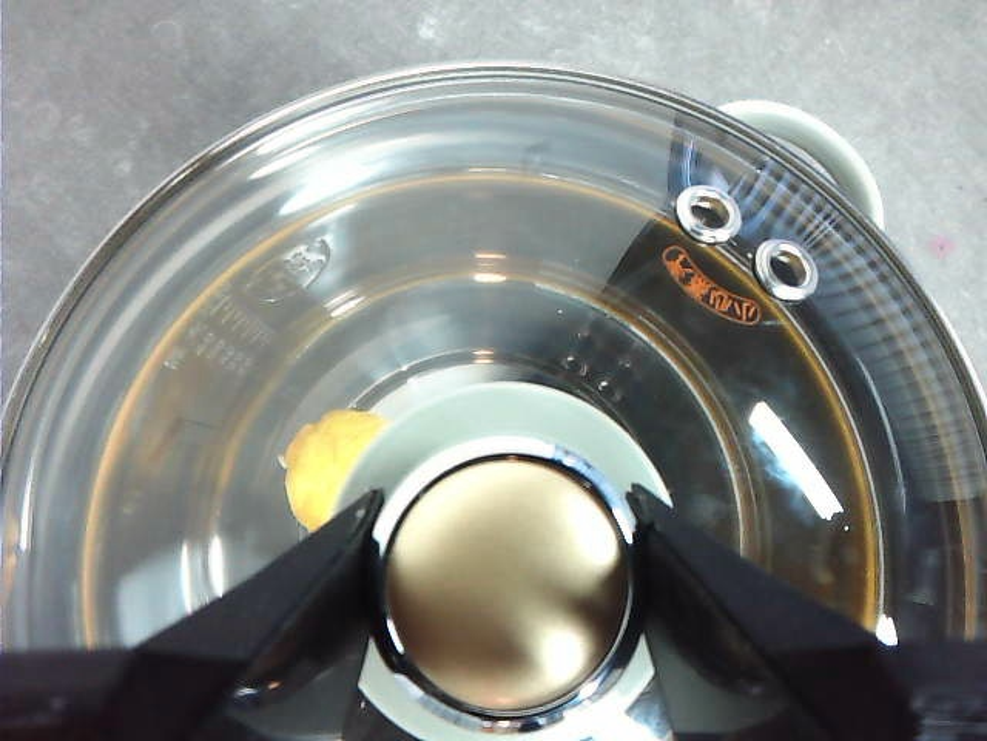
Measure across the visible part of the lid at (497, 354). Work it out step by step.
Physical size ~ 21.8 cm
Edge pixels: (31, 358), (957, 351)
Size in the image = sqrt((957 - 31)**2 + (358 - 351)**2) = 926 px
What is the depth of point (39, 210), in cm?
31.9
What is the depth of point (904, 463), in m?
0.174
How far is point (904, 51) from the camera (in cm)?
35.2
